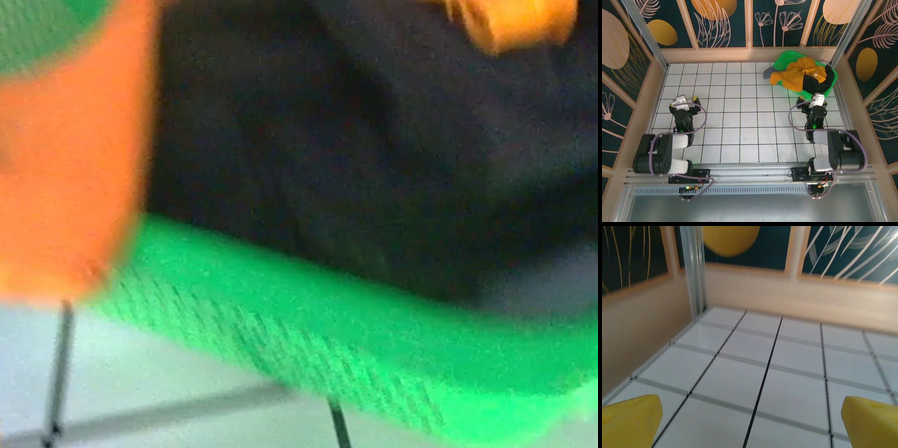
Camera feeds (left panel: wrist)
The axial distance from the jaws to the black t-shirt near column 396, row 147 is 8.7 centimetres.
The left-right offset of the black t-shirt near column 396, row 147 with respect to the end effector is 2.4 centimetres to the right.
